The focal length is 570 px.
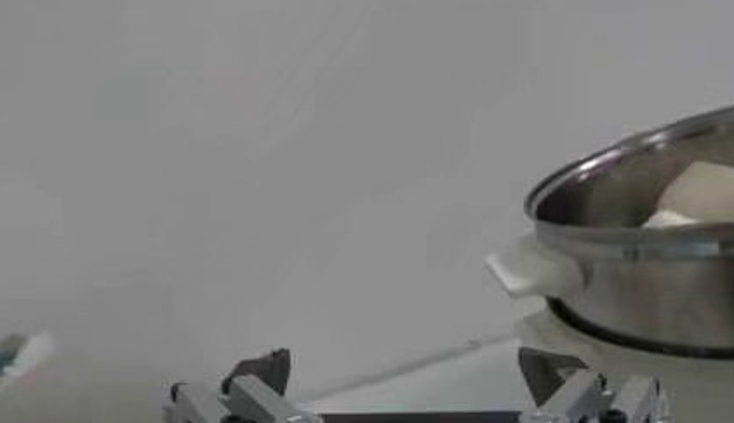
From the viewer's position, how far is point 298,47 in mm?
635

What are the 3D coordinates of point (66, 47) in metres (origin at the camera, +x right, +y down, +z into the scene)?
(-0.326, -0.177, 0.626)

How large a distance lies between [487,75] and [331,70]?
0.578ft

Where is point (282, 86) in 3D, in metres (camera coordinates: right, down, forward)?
(-0.094, -0.139, 0.642)

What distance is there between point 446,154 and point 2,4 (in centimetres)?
50.6

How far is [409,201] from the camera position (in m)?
0.671

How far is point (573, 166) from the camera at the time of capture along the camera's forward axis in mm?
479

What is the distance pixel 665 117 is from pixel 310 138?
1.344ft

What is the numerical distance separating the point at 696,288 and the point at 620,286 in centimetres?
4.2

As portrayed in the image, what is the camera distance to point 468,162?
664 mm

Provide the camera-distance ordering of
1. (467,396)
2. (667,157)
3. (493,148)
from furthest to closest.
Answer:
(493,148) → (467,396) → (667,157)

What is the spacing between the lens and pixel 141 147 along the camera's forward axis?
25.54 inches

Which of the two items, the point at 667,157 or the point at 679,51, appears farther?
the point at 679,51

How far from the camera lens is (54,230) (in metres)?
0.662

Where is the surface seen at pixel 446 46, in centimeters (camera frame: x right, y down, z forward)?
(8.8, -18.3, 63.9)

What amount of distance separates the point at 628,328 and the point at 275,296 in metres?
0.451

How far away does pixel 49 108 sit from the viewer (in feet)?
2.089

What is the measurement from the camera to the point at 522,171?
26.27 inches

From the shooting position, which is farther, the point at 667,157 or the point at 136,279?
the point at 136,279

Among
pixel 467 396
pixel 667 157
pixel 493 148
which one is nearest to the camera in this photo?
pixel 667 157

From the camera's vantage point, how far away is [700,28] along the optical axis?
0.637m

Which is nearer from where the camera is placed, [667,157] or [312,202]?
[667,157]

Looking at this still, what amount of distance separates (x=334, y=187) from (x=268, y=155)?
0.273ft
